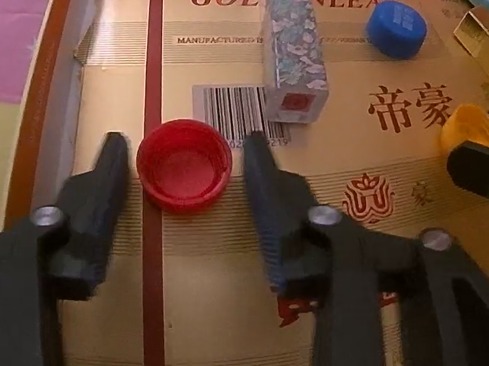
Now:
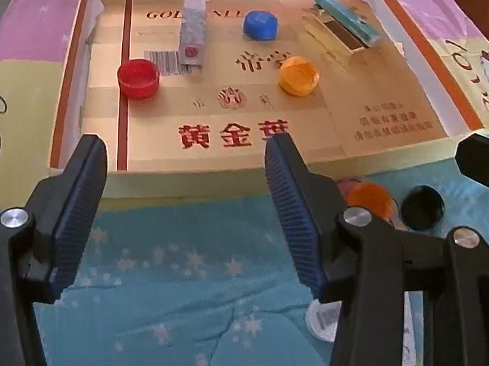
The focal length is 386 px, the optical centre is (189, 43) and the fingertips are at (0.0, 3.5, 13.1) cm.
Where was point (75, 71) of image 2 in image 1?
[47, 126]
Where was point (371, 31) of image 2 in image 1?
out of view
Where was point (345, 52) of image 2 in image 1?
out of view
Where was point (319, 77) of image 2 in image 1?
out of view
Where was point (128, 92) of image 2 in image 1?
[163, 204]
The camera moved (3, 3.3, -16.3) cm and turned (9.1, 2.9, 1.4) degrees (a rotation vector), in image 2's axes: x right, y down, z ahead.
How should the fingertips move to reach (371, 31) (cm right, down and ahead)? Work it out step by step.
Match in image 1: out of view, so can't triangulate
Depth ≈ 33.0 cm
Right of the camera ≈ 17.0 cm
Down from the camera ≈ -1.1 cm
From the fingertips = (right, down, depth) - fingertips = (17.0, -1.1, 33.0) - (0.0, 3.5, 13.1) = (17.0, -4.6, 19.9) cm
Between the fingers? no
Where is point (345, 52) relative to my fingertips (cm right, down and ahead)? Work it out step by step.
Match in image 1: out of view, so can't triangulate
Depth ≈ 30.0 cm
Right of the camera ≈ 12.9 cm
Down from the camera ≈ 0.7 cm
From the fingertips = (right, down, depth) - fingertips = (12.9, 0.7, 30.0) - (0.0, 3.5, 13.1) = (12.9, -2.8, 16.9) cm
Between the fingers? no
